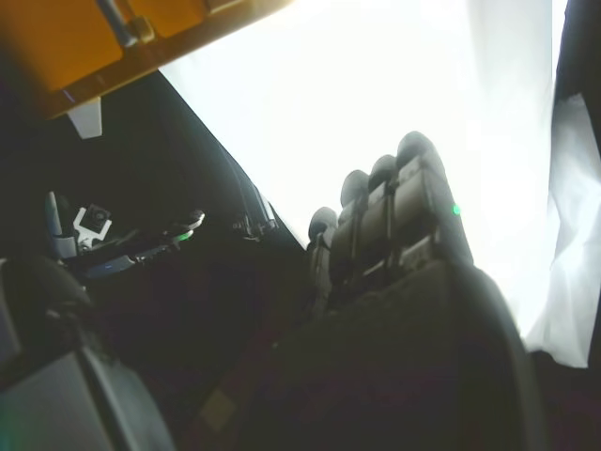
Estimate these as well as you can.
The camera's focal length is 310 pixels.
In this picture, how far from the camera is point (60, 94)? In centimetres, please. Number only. 16.2
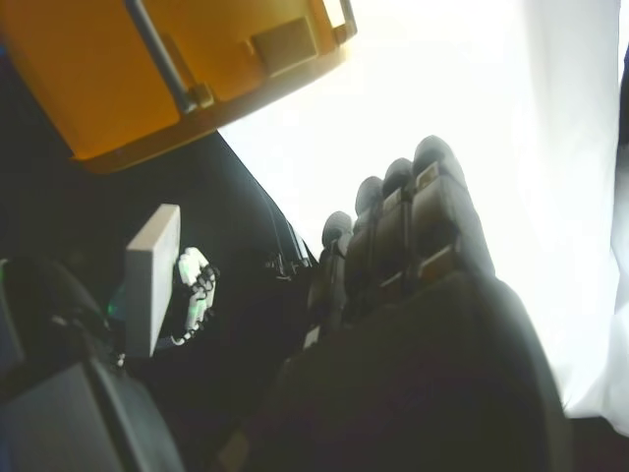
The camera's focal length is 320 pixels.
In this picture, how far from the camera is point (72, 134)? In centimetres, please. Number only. 16.0
